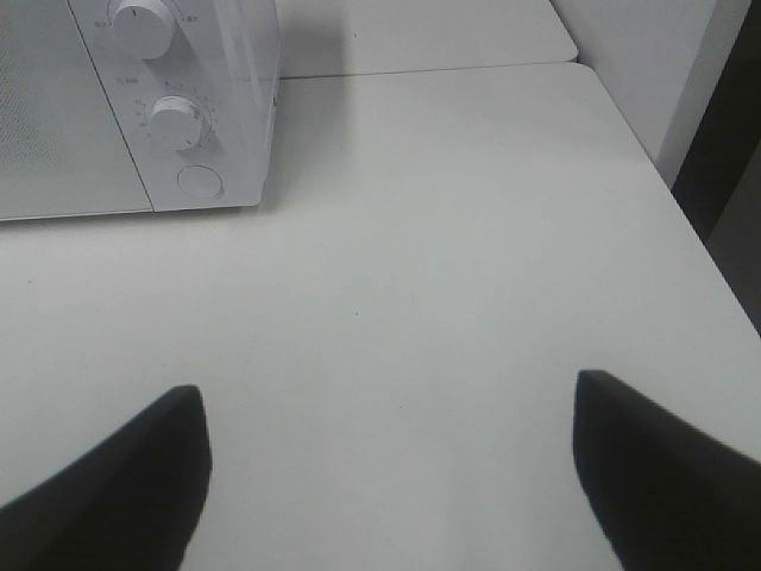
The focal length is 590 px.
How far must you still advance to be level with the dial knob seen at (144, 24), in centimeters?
32.0 centimeters

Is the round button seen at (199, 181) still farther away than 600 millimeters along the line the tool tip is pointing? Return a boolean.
false

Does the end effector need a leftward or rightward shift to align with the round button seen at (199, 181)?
left

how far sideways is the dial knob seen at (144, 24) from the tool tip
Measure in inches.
5.8 inches to the left

